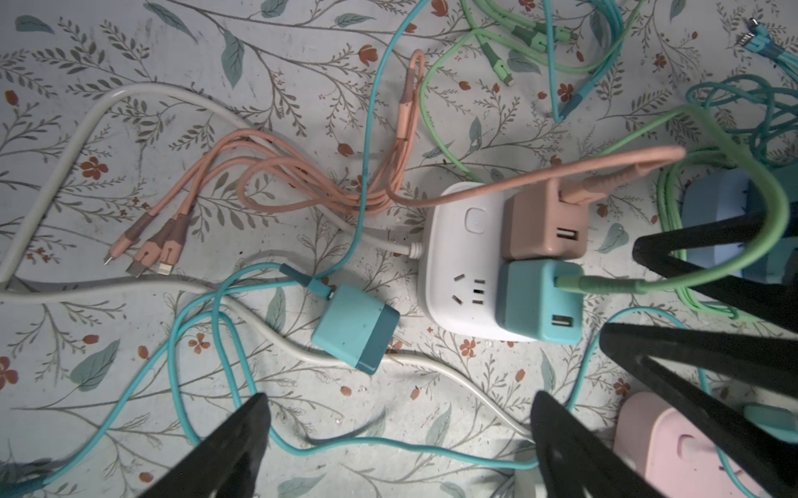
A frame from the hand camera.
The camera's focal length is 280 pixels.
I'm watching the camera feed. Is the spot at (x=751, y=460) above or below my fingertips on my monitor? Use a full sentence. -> In the frame, the spot at (x=751, y=460) is below the fingertips.
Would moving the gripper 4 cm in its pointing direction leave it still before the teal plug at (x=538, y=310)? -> Yes.
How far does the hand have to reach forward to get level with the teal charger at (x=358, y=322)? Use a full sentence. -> The axial distance from the jaws to the teal charger at (x=358, y=322) is 0.08 m.
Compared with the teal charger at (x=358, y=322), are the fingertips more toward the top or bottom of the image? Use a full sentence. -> The fingertips are closer to the bottom edge than the teal charger at (x=358, y=322).
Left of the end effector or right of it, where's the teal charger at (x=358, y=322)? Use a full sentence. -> Aligning the TCP with the teal charger at (x=358, y=322) requires a shift to the left.
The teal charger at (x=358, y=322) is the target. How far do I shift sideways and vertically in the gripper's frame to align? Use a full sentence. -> In the tool frame, pointing the fingers straight at the teal charger at (x=358, y=322) calls for a shift of 0.02 m to the left and 0.03 m down.
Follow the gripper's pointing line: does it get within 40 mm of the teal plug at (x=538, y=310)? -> No.
